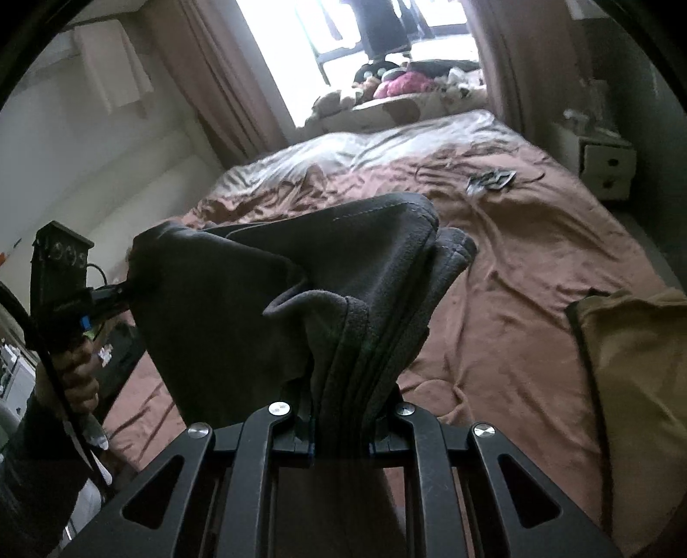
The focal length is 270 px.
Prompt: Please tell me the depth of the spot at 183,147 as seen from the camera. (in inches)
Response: 60.7 inches.

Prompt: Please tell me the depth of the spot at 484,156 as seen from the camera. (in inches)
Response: 28.9 inches.

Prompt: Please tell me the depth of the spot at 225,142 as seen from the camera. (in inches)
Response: 66.2 inches.

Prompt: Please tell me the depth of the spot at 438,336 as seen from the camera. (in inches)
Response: 14.5 inches.

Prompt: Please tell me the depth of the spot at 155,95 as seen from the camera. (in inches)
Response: 49.2 inches.

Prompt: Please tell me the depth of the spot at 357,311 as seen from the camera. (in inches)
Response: 3.7 inches.

